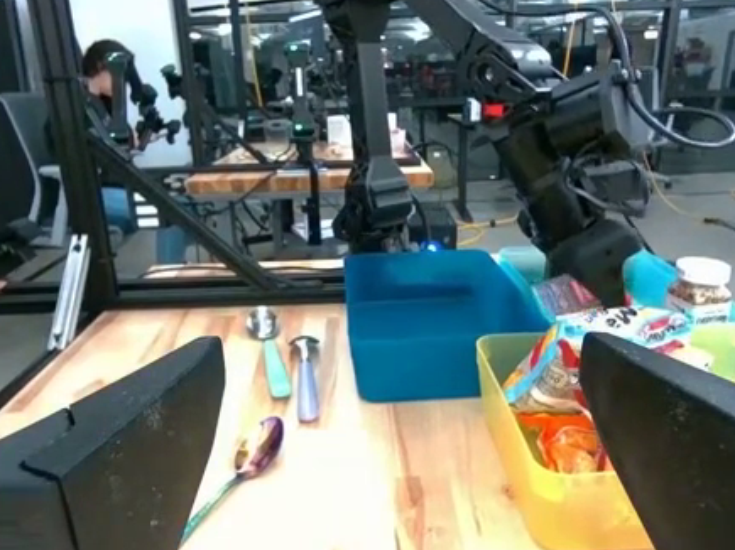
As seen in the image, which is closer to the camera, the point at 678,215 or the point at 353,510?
the point at 353,510

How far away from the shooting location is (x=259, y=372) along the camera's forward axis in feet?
1.879

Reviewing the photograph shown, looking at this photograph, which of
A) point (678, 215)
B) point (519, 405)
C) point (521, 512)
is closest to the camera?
point (521, 512)

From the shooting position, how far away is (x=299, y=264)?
2.758 feet

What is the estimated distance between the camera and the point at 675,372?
86mm

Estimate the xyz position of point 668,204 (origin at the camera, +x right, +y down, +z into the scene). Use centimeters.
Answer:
(243.3, -56.8, 444.3)

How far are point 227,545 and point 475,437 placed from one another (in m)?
0.212

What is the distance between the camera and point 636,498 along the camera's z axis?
0.092 metres

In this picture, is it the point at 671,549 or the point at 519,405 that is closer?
the point at 671,549

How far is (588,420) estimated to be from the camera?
1.292 ft

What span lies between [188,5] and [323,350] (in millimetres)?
3412

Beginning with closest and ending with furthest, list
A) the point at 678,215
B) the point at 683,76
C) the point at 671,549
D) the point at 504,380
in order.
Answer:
1. the point at 671,549
2. the point at 504,380
3. the point at 678,215
4. the point at 683,76

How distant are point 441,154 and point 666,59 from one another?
2044 mm

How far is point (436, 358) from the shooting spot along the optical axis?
49.4 centimetres

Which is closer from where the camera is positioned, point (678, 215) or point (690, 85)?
point (678, 215)

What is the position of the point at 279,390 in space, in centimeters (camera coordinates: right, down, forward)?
(-8.3, 10.9, 52.1)

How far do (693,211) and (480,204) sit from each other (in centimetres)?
161.9

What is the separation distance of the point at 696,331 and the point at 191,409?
51.7 cm

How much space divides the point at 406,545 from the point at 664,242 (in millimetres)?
3812

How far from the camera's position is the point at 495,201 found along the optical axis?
468.9 centimetres

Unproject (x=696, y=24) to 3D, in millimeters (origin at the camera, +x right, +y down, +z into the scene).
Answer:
(2793, -2126, 4625)

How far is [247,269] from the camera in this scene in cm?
73.7

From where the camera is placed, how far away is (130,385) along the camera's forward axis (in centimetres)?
8.3
